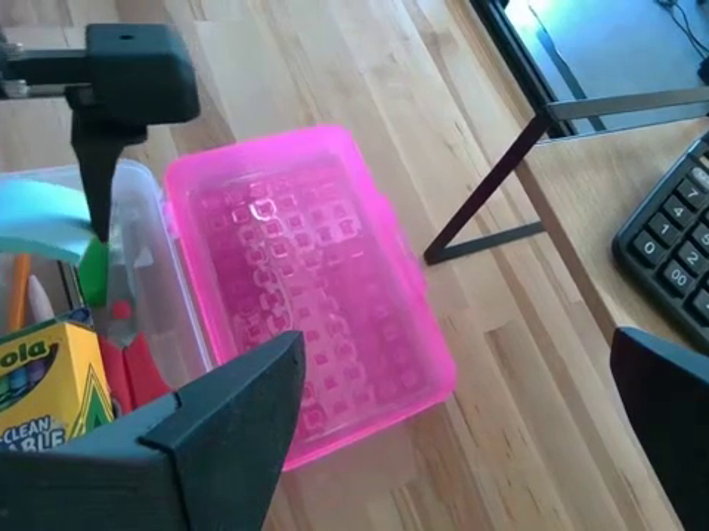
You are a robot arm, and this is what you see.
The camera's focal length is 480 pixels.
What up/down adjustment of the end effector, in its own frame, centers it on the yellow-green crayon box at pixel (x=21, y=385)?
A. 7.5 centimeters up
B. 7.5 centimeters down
B
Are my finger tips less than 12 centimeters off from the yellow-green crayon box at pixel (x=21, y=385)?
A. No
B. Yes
A
